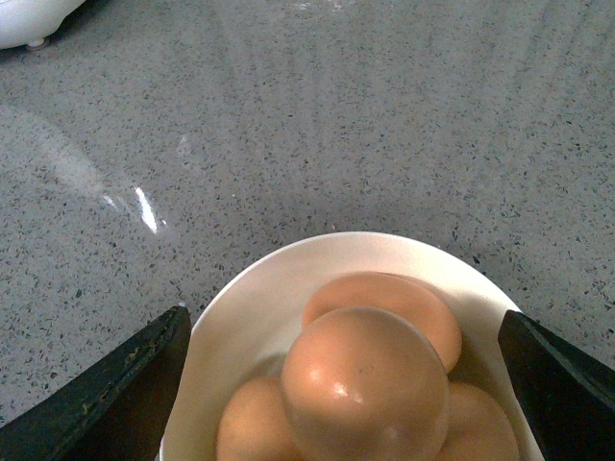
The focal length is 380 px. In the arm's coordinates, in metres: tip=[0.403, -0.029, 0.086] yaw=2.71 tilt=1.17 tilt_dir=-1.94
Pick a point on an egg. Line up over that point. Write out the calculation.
Egg: at (366, 381)
Where the gripper would land: (338, 321)
Error right in the image ≈ 0.006 m
Error up in the image ≈ -0.019 m
Image right, in the arm's axes = (cos(yaw), sin(yaw)) = (cos(2.71), sin(2.71)) = (-0.908, 0.418)
Image up, in the arm's axes = (-sin(yaw), cos(yaw)) = (-0.418, -0.908)
Move = error right * image right + error up * image up = 0.006 * (-0.908, 0.418) + (-0.019) * (-0.418, -0.908) = (0.002, 0.020) m
Goal = tip + move = (0.403, -0.029) + (0.002, 0.020) = (0.405, -0.009) m
Distance to move = sqrt(0.002^2 + 0.020^2) = 0.02010 m
Lined up to begin with (within 0.02 m)? 0.02010 >= 0.02, so no
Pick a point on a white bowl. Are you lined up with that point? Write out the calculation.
White bowl: at (248, 327)
Where the gripper would land: (338, 321)
Error right in the image ≈ -0.034 m
Error up in the image ≈ 0.014 m
Image right, in the arm's axes = (cos(yaw), sin(yaw)) = (cos(2.71), sin(2.71)) = (-0.908, 0.418)
Image up, in the arm's axes = (-sin(yaw), cos(yaw)) = (-0.418, -0.908)
Move = error right * image right + error up * image up = -0.034 * (-0.908, 0.418) + 0.014 * (-0.418, -0.908) = (0.025, -0.027) m
Goal = tip + move = (0.403, -0.029) + (0.025, -0.027) = (0.428, -0.056) m
Distance to move = sqrt(0.025^2 + (-0.027)^2) = 0.037 m
Lined up (within 0.02 m)? 0.037 >= 0.02, so no
